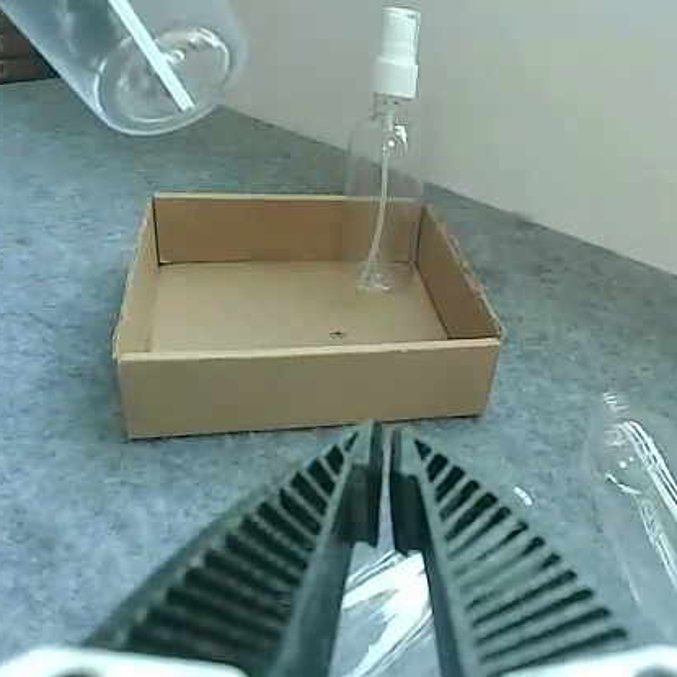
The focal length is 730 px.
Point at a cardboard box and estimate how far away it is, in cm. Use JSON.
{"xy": [307, 384], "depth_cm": 29.4}
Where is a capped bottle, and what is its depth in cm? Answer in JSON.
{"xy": [144, 39], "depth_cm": 15.3}
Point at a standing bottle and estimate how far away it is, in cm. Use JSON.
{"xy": [384, 185], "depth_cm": 37.6}
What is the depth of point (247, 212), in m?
0.402
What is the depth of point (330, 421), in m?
0.308
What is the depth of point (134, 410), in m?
0.282
